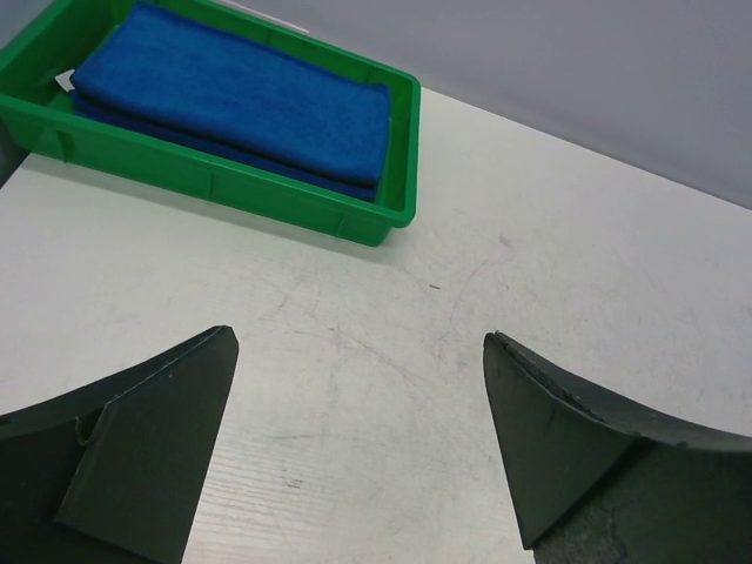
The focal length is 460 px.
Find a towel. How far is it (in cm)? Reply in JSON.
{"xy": [181, 81], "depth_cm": 45.1}
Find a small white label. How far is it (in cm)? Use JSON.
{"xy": [64, 79], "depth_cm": 43.6}
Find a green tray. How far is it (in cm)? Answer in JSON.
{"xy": [38, 114], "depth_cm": 36.2}
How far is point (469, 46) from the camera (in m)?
0.669
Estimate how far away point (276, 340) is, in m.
0.384
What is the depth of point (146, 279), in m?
0.375
